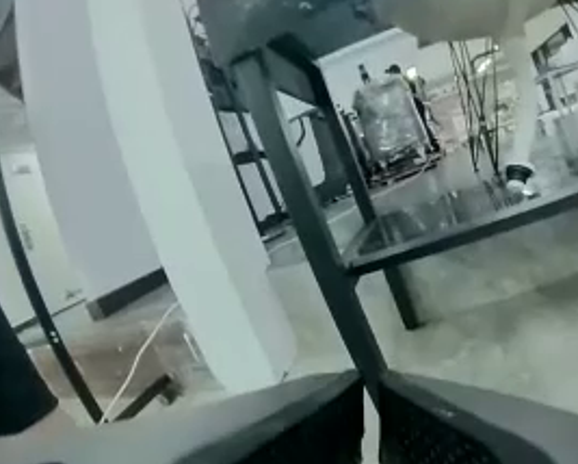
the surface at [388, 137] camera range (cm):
290.0
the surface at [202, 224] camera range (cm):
88.0
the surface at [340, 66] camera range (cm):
540.3
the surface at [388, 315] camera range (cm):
89.7
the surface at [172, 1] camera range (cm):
95.4
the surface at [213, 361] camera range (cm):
99.2
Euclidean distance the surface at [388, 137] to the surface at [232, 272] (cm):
248.0
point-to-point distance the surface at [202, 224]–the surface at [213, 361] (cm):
42.3
